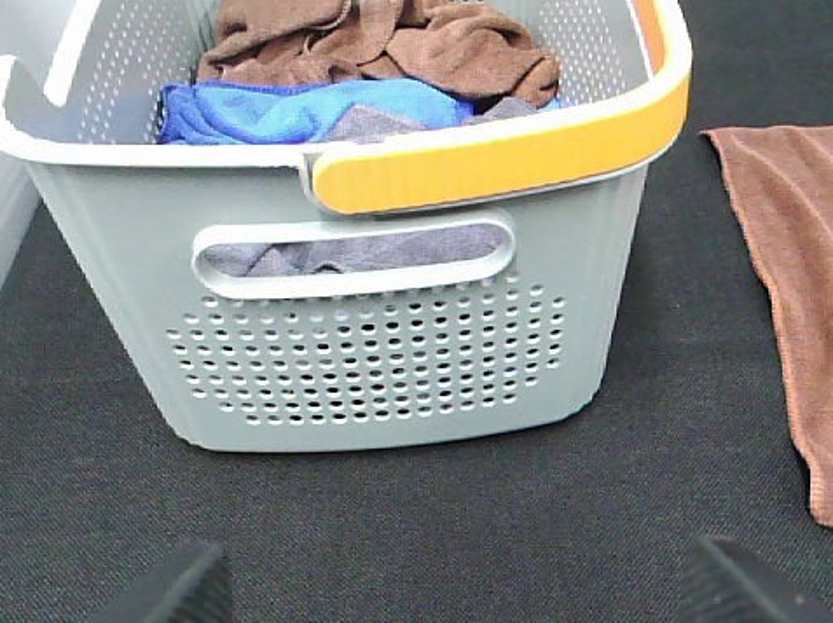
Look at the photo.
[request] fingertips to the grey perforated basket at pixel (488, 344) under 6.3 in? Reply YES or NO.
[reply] NO
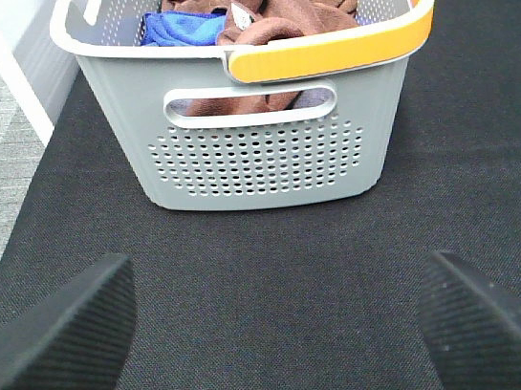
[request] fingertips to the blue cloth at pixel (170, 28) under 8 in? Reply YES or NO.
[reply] NO
